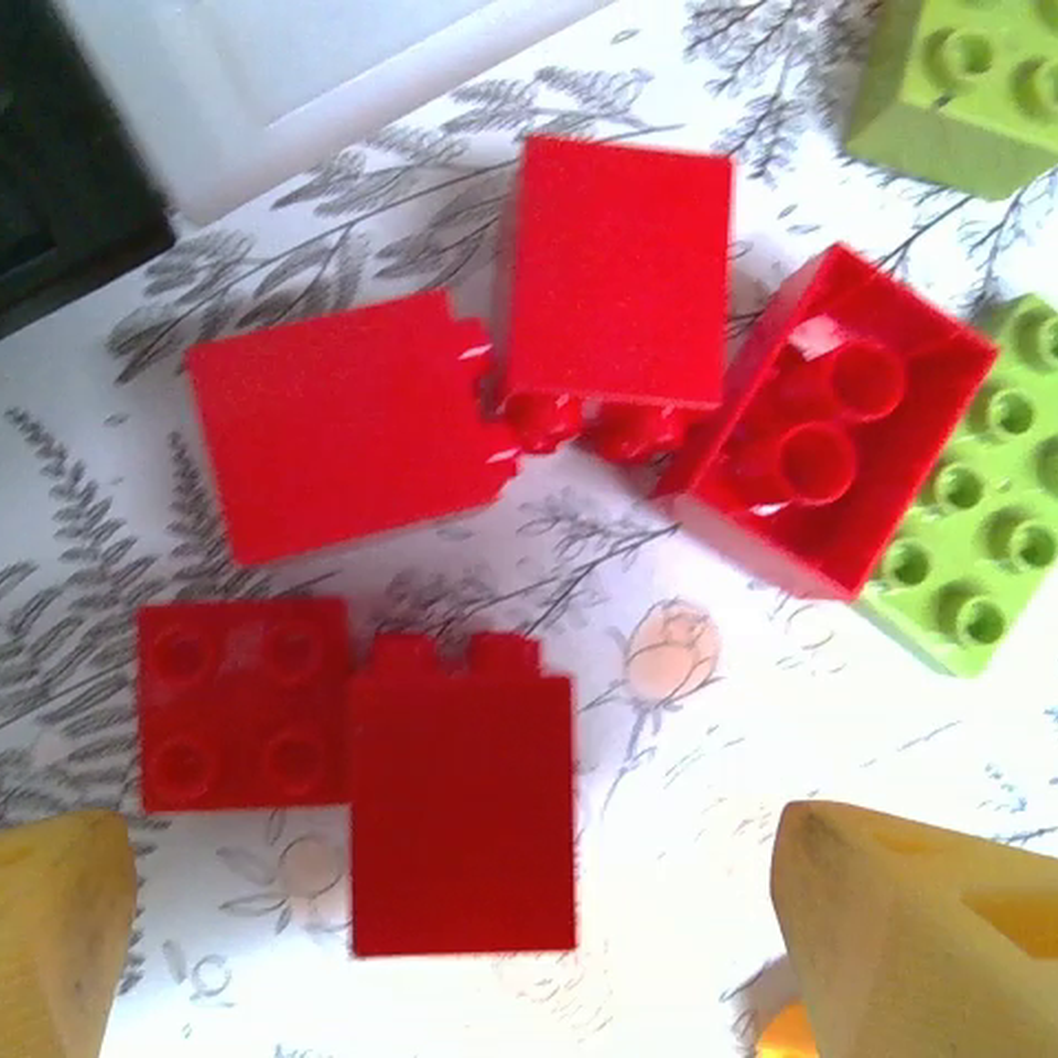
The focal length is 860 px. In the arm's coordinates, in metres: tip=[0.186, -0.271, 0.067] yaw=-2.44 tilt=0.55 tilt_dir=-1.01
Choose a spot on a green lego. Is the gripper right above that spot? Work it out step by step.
Green lego: pixel (973, 93)
Spot straight below the gripper: (435, 796)
Error right in the image ≈ 0.093 m
Error up in the image ≈ 0.109 m
Image right, in the arm's axes = (cos(yaw), sin(yaw)) = (cos(-2.44), sin(-2.44)) = (-0.764, -0.645)
Image up, in the arm's axes = (-sin(yaw), cos(yaw)) = (0.645, -0.764)
Move = error right · image right + error up · image up = 0.093 · (-0.764, -0.645) + 0.109 · (0.645, -0.764) = (-0.001, -0.143) m
Goal = tip + move = (0.186, -0.271) + (-0.001, -0.143) = (0.185, -0.414) m
Distance to move = √((-0.001)² + (-0.143)²) = 0.143 m
Lined up (within 0.02 m)? 0.143 ≥ 0.02, so no
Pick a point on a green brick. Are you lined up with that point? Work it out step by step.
Green brick: pixel (1041, 441)
Spot straight below the gripper: (435, 796)
Error right in the image ≈ 0.108 m
Error up in the image ≈ 0.052 m
Image right, in the arm's axes = (cos(yaw), sin(yaw)) = (cos(-2.44), sin(-2.44)) = (-0.764, -0.645)
Image up, in the arm's axes = (-sin(yaw), cos(yaw)) = (0.645, -0.764)
Move = error right · image right + error up · image up = 0.108 · (-0.764, -0.645) + 0.052 · (0.645, -0.764) = (-0.049, -0.109) m
Goal = tip + move = (0.186, -0.271) + (-0.049, -0.109) = (0.137, -0.380) m
Distance to move = √((-0.049)² + (-0.109)²) = 0.120 m
Lined up (within 0.02 m)? 0.120 ≥ 0.02, so no
